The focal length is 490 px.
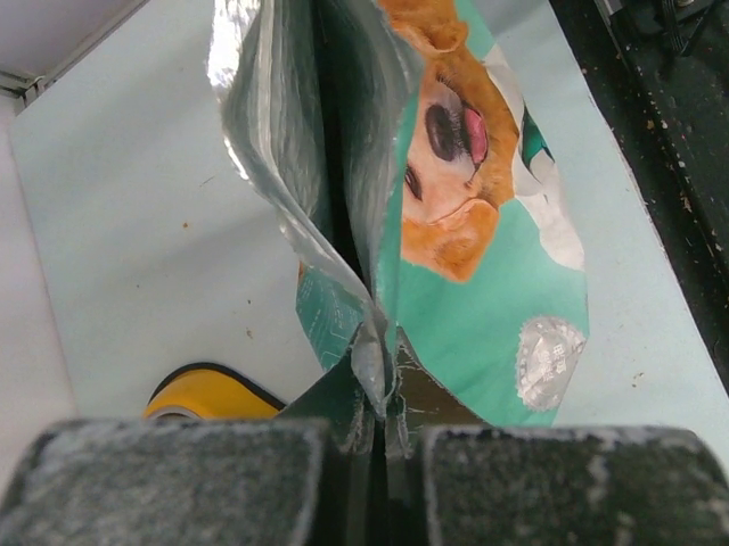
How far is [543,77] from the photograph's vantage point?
0.402m

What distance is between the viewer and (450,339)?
6.85 inches

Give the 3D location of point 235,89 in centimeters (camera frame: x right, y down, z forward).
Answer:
(-2.1, -3.1, 8.3)

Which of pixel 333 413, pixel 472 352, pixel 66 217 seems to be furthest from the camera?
pixel 66 217

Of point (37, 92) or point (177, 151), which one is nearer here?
point (177, 151)

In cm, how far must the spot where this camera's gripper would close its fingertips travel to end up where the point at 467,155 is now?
9.1

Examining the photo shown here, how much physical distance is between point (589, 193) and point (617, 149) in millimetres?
41

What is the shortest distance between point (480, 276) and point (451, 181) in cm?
3.9

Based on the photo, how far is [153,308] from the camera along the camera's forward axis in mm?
598

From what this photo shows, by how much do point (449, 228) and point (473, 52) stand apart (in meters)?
0.083

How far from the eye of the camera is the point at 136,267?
2.007 ft

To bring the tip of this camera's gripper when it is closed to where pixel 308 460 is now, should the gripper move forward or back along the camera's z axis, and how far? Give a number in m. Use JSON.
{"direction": "back", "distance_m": 0.112}

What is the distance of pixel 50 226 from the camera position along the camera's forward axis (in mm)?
685

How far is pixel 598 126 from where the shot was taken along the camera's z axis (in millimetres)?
385

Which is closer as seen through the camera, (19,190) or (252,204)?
(252,204)

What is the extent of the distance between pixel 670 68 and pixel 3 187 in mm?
805

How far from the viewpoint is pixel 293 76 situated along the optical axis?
0.099 meters

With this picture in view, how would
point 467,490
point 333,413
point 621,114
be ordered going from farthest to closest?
point 621,114, point 333,413, point 467,490

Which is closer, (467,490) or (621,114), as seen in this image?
(467,490)

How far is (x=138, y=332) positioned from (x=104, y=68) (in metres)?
0.341

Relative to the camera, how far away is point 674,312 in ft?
1.180

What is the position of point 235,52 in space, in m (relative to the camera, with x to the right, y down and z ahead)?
(-0.022, -0.037, 0.083)

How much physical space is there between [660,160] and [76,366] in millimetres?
708

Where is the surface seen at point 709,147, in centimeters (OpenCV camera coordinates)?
(25.4, -9.3, 34.5)

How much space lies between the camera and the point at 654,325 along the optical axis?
0.365m

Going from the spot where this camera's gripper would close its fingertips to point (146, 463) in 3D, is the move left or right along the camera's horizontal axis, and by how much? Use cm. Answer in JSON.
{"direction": "left", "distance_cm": 2.0}

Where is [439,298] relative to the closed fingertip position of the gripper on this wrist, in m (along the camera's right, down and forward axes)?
(0.021, -0.010, 0.026)
